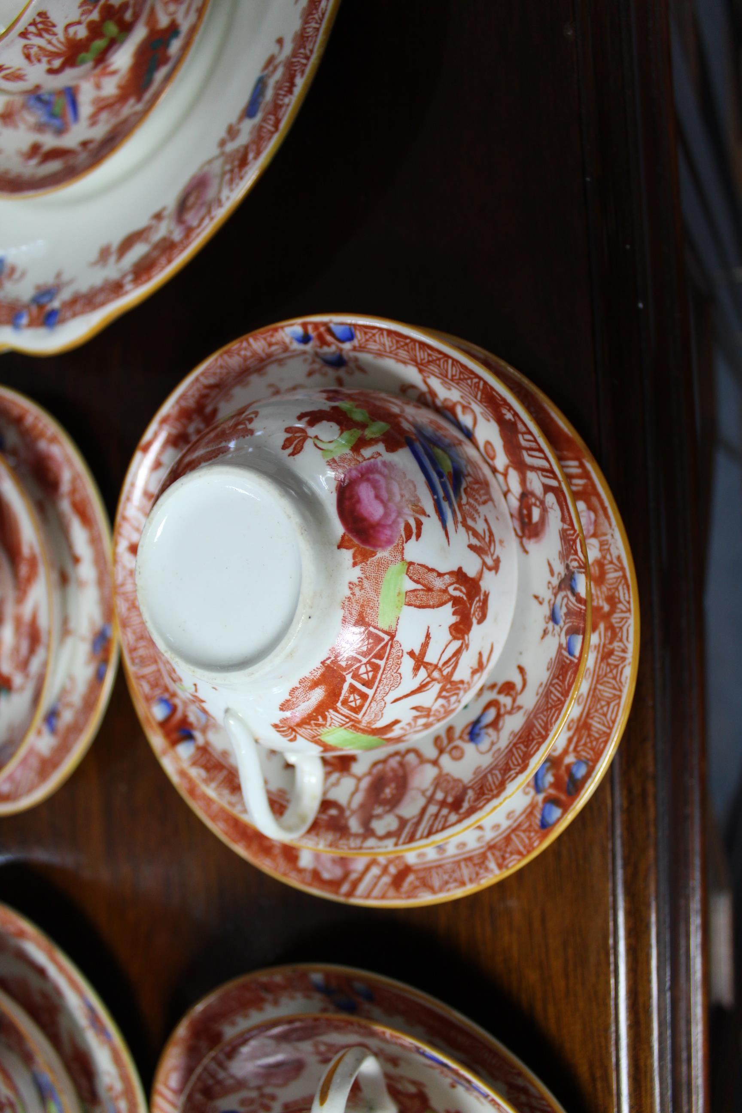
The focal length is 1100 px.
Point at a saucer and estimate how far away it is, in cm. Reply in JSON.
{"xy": [539, 792], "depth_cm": 27.3}
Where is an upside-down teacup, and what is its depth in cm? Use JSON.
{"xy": [326, 580], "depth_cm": 23.3}
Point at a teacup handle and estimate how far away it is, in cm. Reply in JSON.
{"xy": [258, 789], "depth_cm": 25.0}
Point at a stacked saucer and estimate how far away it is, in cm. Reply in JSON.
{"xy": [502, 696], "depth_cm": 27.5}
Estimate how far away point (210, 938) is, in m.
0.330
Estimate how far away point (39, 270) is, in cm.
31.4
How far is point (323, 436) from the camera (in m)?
0.244
